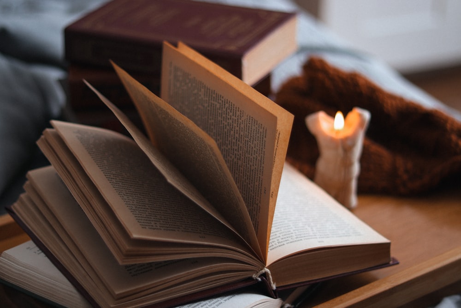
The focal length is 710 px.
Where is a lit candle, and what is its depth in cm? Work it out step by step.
Pixel: (339, 152)
Edges: (339, 111), (339, 202)
Apparent size = 202 - 111 = 91 px
Physical size ≈ 8.8 cm
Depth = focal length · physical size / apparent size = 710 · 8.8 / 91 = 68.7 cm
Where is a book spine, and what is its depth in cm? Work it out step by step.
Pixel: (129, 54)
Edges: (64, 45), (241, 65)
Apparent size = √((241 - 64)² + (65 - 45)²) = 178 px
Physical size ≈ 19.3 cm
Depth = focal length · physical size / apparent size = 710 · 19.3 / 178 = 77.0 cm
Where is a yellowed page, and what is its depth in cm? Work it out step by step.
Pixel: (233, 126)
Edges: (179, 45), (266, 250)
Apparent size = √((266 - 179)² + (250 - 45)²) = 223 px
Physical size ≈ 17.9 cm
Depth = focal length · physical size / apparent size = 710 · 17.9 / 223 = 57.0 cm
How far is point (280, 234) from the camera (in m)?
0.586
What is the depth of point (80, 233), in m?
0.578
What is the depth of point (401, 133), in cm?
79.2
